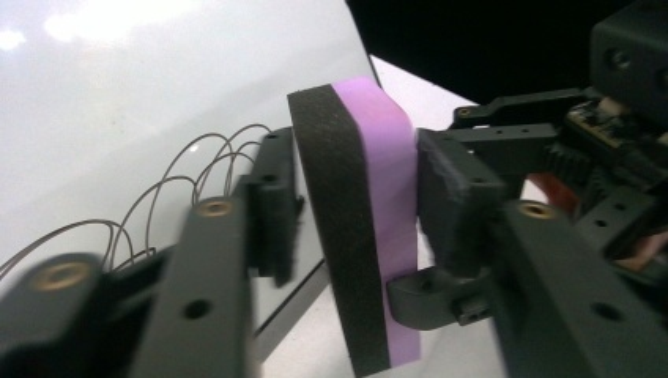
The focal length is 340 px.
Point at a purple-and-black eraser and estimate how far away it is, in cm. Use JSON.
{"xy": [353, 129], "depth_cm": 8.8}
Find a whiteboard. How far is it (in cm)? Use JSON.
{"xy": [133, 74], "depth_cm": 14.7}
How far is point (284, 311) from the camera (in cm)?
22.5
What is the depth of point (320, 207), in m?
0.10
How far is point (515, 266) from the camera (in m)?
0.06
